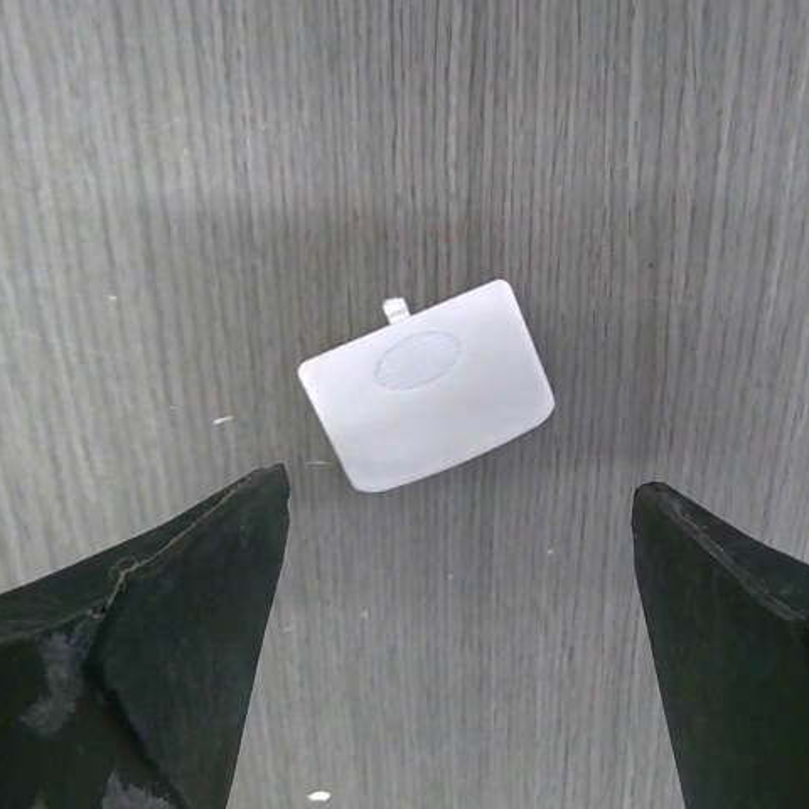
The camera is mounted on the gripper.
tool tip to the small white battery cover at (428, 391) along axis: 2.0 centimeters
